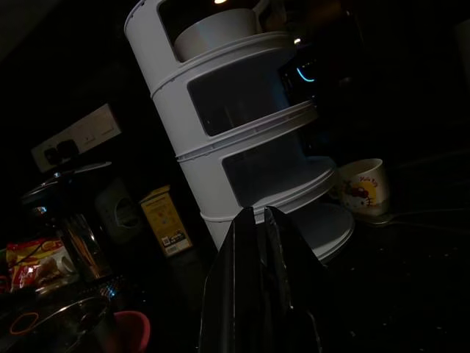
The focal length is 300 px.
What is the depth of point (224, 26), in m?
0.427
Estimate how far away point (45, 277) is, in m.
0.739
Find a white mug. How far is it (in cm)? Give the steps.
Pixel: (363, 187)
Opposite edges: (356, 161), (368, 216)
Apparent size = √((368 − 356)² + (216 − 161)²) = 56 px
Actual size ≈ 9.8 cm
Depth = focal length × actual size / apparent size = 300 × 9.8 / 56 = 52.5 cm
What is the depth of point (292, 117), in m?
0.399
